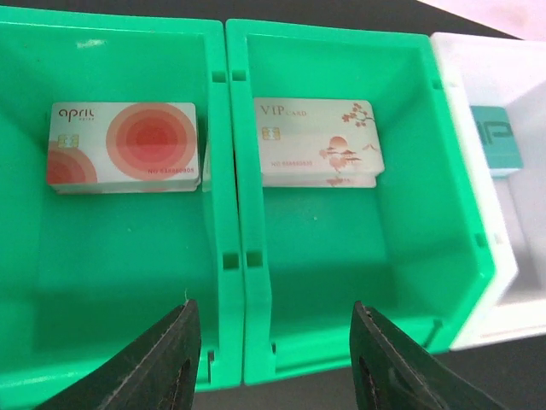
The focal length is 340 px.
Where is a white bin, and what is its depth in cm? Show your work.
Position in the image: (486, 72)
Endpoints: (488, 37), (508, 338)
Apparent size = sqrt((508 - 488)^2 + (338 - 37)^2) = 302 px
Actual size: about 19.2 cm
Depth = focal length * actual size / apparent size = 340 * 19.2 / 302 = 21.6 cm
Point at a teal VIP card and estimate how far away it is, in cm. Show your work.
Position in the image: (491, 120)
Endpoints: (488, 107), (508, 174)
Apparent size = sqrt((508 - 488)^2 + (174 - 107)^2) = 70 px
Actual size: about 5.8 cm
Depth = focal length * actual size / apparent size = 340 * 5.8 / 70 = 28.2 cm
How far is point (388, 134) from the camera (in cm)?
23.5
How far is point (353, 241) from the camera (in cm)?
23.6
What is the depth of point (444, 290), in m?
0.19
